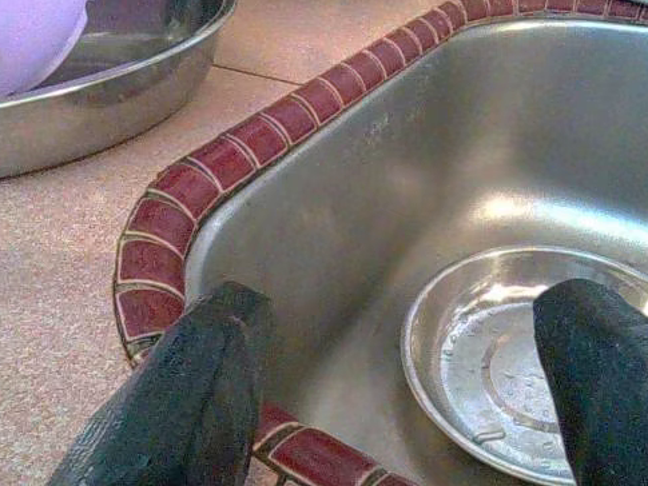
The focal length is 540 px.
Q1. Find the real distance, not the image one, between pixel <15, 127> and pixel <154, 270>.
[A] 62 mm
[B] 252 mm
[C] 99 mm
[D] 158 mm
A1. A

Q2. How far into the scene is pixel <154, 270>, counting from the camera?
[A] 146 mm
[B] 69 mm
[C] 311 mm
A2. A

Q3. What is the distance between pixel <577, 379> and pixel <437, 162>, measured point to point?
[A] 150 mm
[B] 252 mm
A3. B

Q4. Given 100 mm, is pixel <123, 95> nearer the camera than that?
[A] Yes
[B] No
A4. B

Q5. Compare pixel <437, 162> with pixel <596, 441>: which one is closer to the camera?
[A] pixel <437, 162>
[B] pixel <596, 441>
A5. B

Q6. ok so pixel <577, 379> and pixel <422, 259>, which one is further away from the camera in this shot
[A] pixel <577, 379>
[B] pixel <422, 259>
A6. B

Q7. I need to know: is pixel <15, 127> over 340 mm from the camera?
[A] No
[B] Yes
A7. A

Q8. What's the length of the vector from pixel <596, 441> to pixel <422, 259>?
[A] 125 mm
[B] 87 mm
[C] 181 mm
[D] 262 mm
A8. D

